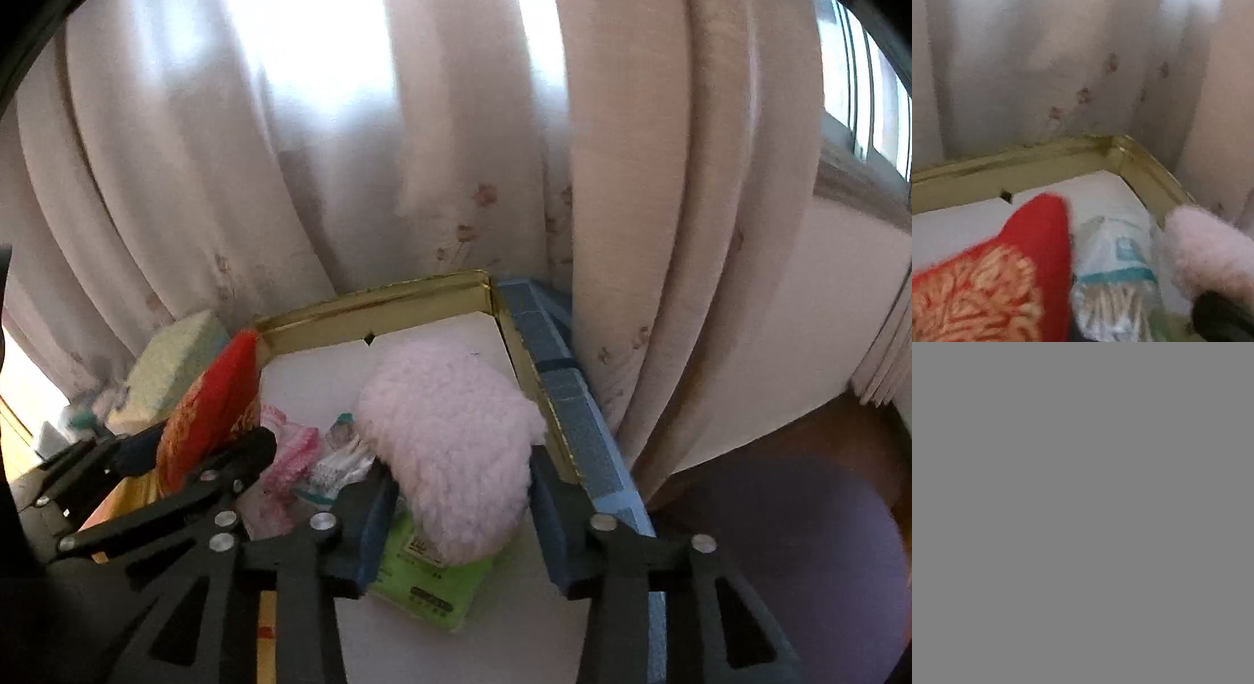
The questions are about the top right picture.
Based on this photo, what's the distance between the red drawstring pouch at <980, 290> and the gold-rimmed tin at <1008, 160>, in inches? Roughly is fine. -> 6 in
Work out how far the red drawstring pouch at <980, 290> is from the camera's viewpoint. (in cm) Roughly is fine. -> 9 cm or so.
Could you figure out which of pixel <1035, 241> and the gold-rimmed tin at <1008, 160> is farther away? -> The gold-rimmed tin at <1008, 160>, it's more distant.
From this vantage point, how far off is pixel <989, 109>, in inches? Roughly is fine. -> Roughly 10 in.
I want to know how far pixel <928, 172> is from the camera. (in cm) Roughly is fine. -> Around 19 cm.
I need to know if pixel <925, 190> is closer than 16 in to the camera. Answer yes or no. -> Yes.
